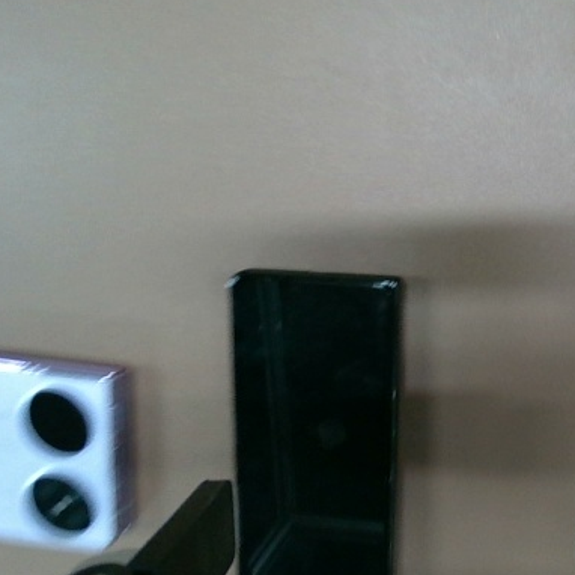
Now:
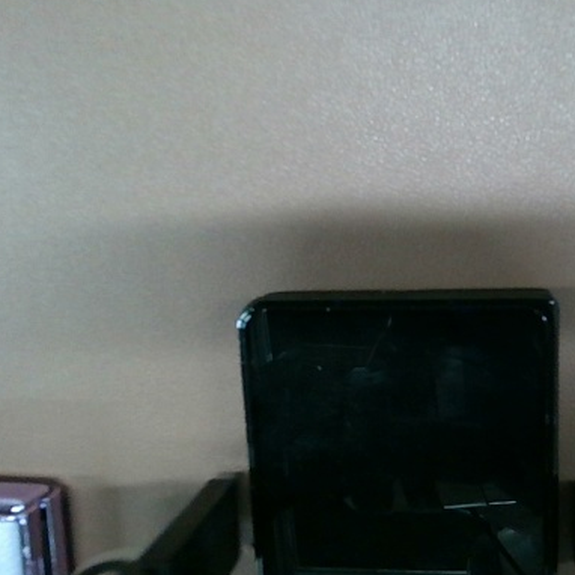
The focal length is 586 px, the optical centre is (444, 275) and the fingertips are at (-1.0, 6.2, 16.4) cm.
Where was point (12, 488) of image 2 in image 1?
[101, 367]
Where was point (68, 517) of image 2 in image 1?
[131, 387]
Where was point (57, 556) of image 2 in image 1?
[126, 406]
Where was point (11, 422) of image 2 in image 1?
[102, 331]
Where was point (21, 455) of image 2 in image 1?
[106, 350]
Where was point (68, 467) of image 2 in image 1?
[133, 359]
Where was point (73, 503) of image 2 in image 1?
[134, 380]
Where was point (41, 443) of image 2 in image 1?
[119, 344]
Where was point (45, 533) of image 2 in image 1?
[119, 393]
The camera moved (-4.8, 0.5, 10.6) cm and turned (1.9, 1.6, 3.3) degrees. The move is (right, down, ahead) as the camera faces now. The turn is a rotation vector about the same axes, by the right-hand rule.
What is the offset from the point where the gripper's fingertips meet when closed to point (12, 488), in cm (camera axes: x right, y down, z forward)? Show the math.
Match in image 1: (101, 367)
Lens distortion: small
With the camera's turn undone = (101, 367) rotated by (-1.9, -1.6, -3.3) degrees = (83, 409)
Disparity in y = 409 − 488 = -79 px
Pixels from centre = 409 − 275 = 134 px
Depth = (focal length × move down − pixels from centre × move ahead) ÷ disparity = (586 × 0.5 − 134 × 10.6) ÷ (-79) = (293 − 1420.4) ÷ (-79) = -1127.4 ÷ (-79) = 14.3 cm
Right of the camera ≈ -10.7 cm
Down from the camera ≈ 5.3 cm
From the fingertips = (right, down, depth) − fingertips = (-10.7, 5.3, 14.3) − (-1.0, 6.2, 16.4) = (-9.7, -0.9, -2.1) cm
Is that point where the fingertips would close? no
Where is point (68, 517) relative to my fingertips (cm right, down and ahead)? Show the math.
Match in image 1: (131, 387)
Lens distortion: small
With the camera's turn undone = (131, 387) rotated by (-1.9, -1.6, -3.3) degrees = (115, 428)
Disparity in y = 428 − 517 = -89 px
Pixels from centre = 428 − 275 = 153 px
Depth = (focal length × move down − pixels from centre × move ahead) ÷ disparity = (586 × 0.5 − 153 × 10.6) ÷ (-89) = (293 − 1621.8) ÷ (-89) = -1328.8 ÷ (-89) = 14.9 cm
Right of the camera = (x − centre x) × depth ÷ focal length = (68 − 444) × 14.9 ÷ 586 = -9.6 cm
Down from the camera = (y − centre y) × depth ÷ focal length = (517 − 275) × 14.9 ÷ 586 = 6.2 cm
From the fingertips = (right, down, depth) − fingertips = (-9.6, 6.2, 14.9) − (-1.0, 6.2, 16.4) = (-8.6, 0.0, -1.5) cm
Is that point where the fingertips would close? no
